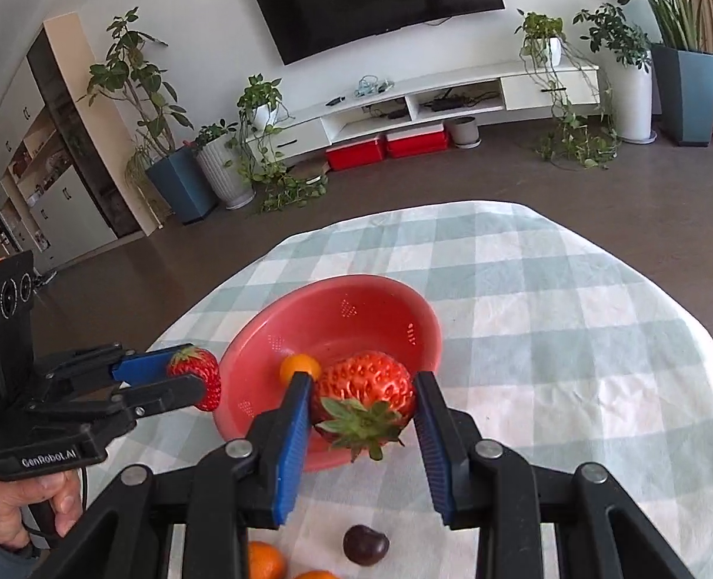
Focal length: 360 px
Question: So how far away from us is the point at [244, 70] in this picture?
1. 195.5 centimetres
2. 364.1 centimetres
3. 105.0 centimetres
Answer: 1. 195.5 centimetres

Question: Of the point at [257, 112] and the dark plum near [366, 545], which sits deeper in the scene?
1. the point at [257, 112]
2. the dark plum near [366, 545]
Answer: 1. the point at [257, 112]

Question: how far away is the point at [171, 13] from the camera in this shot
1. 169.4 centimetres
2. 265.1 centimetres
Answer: 1. 169.4 centimetres

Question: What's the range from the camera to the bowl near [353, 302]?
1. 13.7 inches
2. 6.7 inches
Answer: 1. 13.7 inches

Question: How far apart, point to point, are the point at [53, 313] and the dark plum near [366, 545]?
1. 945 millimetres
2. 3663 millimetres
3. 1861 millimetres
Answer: 2. 3663 millimetres

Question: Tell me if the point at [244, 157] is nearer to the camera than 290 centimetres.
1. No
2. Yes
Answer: 2. Yes

